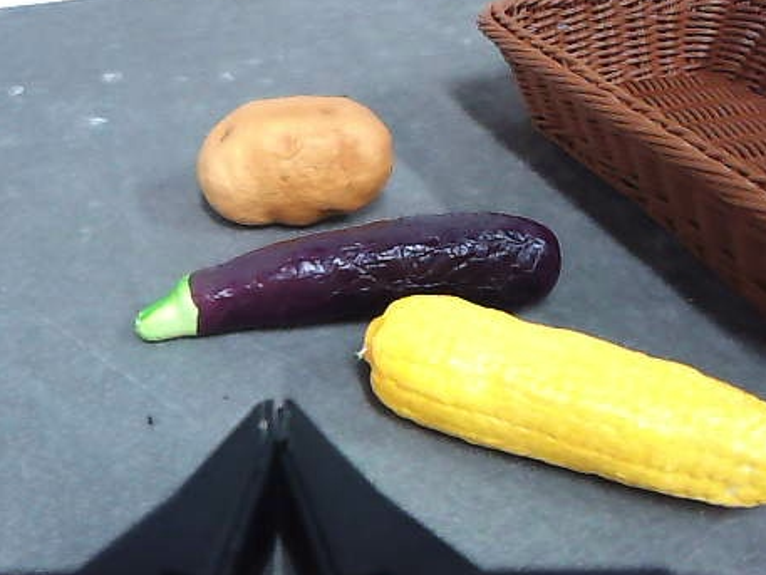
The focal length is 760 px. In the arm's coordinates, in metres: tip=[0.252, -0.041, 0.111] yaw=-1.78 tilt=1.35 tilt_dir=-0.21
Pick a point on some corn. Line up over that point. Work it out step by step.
Corn: at (574, 398)
Spot straight below the gripper: below the image
Offset right in the image ≈ 0.086 m
Offset up in the image ≈ 0.072 m
Image right, in the arm's axes = (cos(yaw), sin(yaw)) = (cos(-1.78), sin(-1.78)) = (-0.208, -0.978)
Image up, in the arm's axes = (-sin(yaw), cos(yaw)) = (0.978, -0.208)
Move = offset right × image right + offset up × image up = 0.086 × (-0.208, -0.978) + 0.072 × (0.978, -0.208) = (0.053, -0.099) m
New position = tip + move = (0.252, -0.041) + (0.053, -0.099) = (0.305, -0.140) m
Length of the move = √(0.053² + (-0.099)²) = 0.112 m
Already lined up (within 0.02 m)? 0.112 ≥ 0.02, so no
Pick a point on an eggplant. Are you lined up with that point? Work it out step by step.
Eggplant: at (372, 272)
Spot straight below the gripper: below the image
Offset right in the image ≈ 0.035 m
Offset up in the image ≈ 0.148 m
Image right, in the arm's axes = (cos(yaw), sin(yaw)) = (cos(-1.78), sin(-1.78)) = (-0.208, -0.978)
Image up, in the arm's axes = (-sin(yaw), cos(yaw)) = (0.978, -0.208)
Move = offset right × image right + offset up × image up = 0.035 × (-0.208, -0.978) + 0.148 × (0.978, -0.208) = (0.137, -0.065) m
New position = tip + move = (0.252, -0.041) + (0.137, -0.065) = (0.389, -0.106) m
Length of the move = √(0.137² + (-0.065)²) = 0.152 m
Lined up (within 0.02 m)? 0.152 ≥ 0.02, so no
